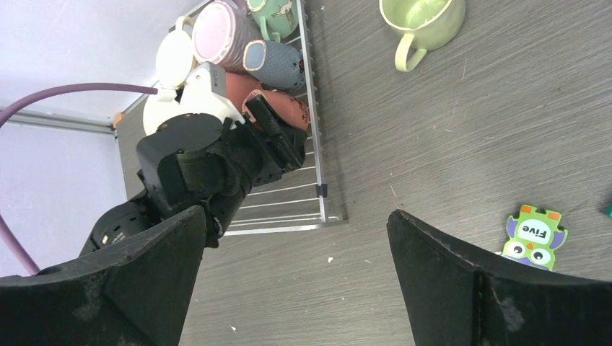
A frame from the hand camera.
Query: hand right of the green owl toy? Answer yes or no.
Result: No
Query: The pale green cup at 440,21: which way does the grey cup at 273,61 have to move to get there, right or left?
Result: Right
Query: Toward the green owl toy in the image: is the pale green cup at 440,21 moved up or down?
Result: Down
Query: Judging by the image, which way, down or up, should the green owl toy go to reach the grey cup at 273,61?
Result: Up
